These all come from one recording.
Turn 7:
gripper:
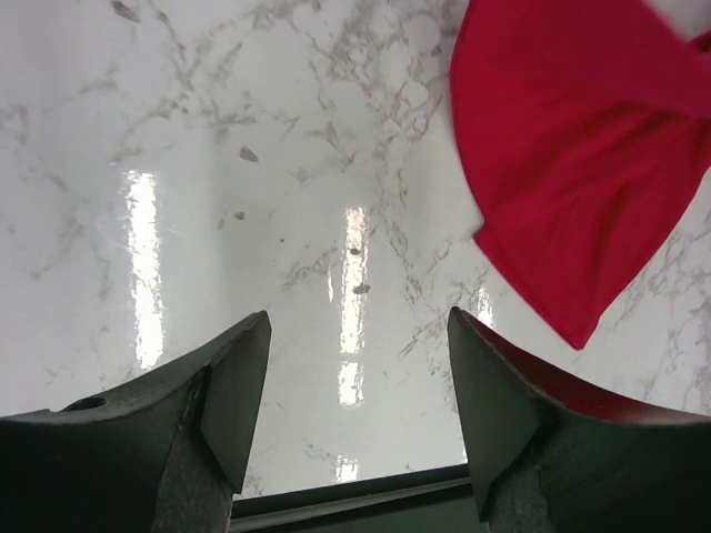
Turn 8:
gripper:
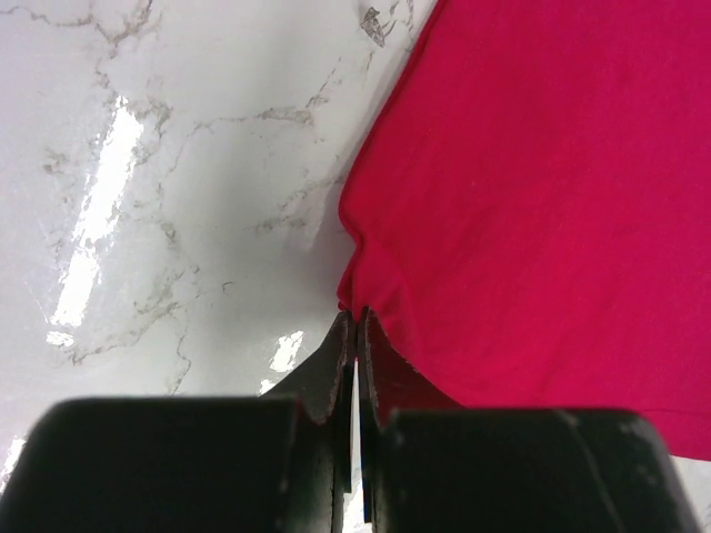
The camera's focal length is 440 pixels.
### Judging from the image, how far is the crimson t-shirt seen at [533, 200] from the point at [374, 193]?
about 2.7 inches

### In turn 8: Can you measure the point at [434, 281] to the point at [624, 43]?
about 4.6 inches

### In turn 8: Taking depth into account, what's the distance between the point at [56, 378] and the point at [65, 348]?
about 0.4 inches

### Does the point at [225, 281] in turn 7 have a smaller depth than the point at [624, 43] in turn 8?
no

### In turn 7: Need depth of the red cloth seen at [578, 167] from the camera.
about 11.5 inches

